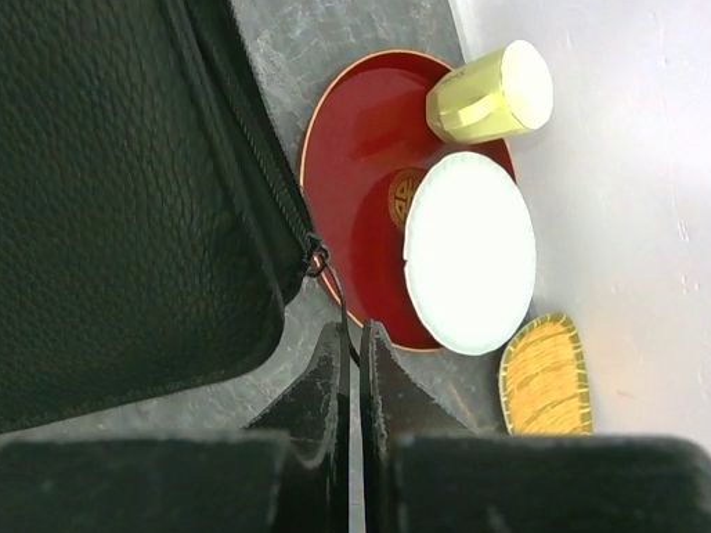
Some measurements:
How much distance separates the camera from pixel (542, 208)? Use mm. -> 661mm
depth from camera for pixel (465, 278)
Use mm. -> 577mm
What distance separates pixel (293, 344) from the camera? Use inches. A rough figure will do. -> 19in
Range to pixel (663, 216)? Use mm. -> 558mm
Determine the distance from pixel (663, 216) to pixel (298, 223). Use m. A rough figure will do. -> 0.54m
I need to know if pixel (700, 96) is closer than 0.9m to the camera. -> yes
